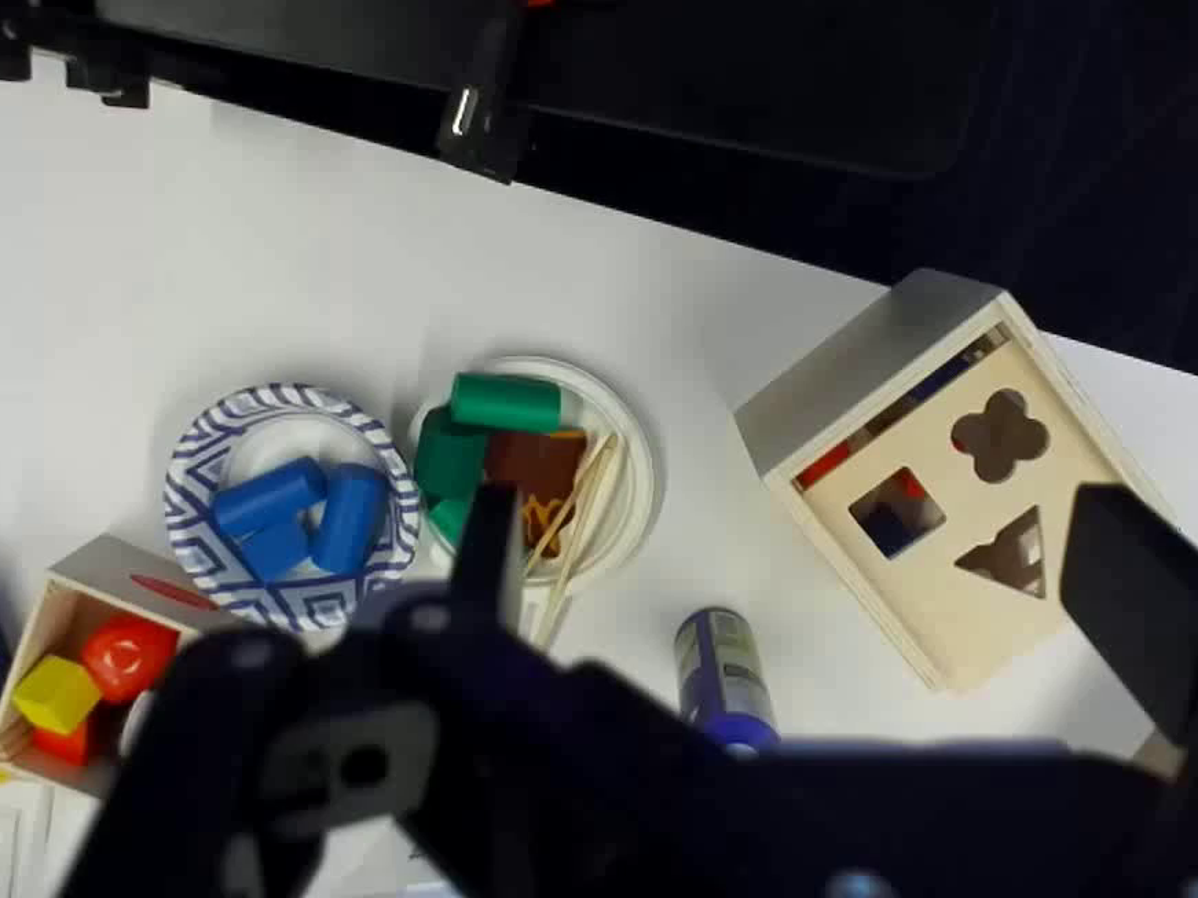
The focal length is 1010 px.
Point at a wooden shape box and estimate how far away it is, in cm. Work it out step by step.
Position in the image: (953, 515)
Endpoints: (842, 329), (1064, 615)
Span in the image = √((1064 - 842)² + (615 - 329)²) = 362 px
True span ≈ 19.1 cm
Distance = focal length × true span / span in the image = 1010 × 19.1 / 362 = 53.3 cm
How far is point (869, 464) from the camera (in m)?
0.491
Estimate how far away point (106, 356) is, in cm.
61.6
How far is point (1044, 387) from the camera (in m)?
0.481
